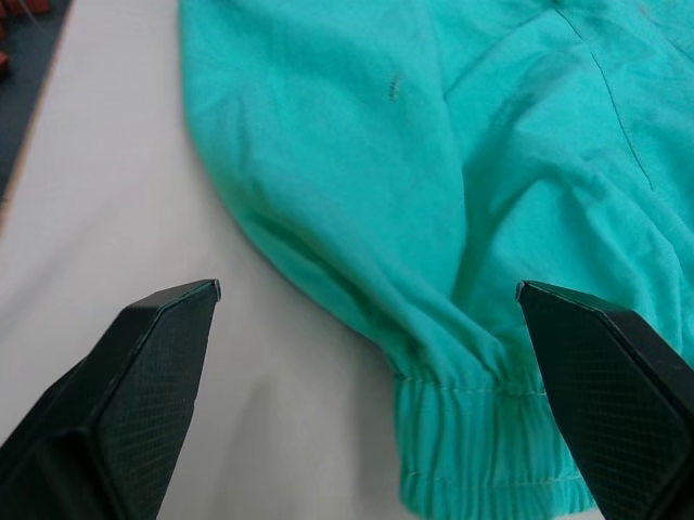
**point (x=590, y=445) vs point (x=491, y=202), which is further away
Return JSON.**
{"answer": "point (x=491, y=202)"}

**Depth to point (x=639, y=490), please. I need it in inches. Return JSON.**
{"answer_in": 2.5}

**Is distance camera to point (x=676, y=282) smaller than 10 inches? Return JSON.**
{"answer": true}

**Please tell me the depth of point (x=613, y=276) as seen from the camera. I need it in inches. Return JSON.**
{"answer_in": 5.0}

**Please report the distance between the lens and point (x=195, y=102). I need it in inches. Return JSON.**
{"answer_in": 6.3}

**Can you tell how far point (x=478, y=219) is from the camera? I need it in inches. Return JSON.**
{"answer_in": 5.7}

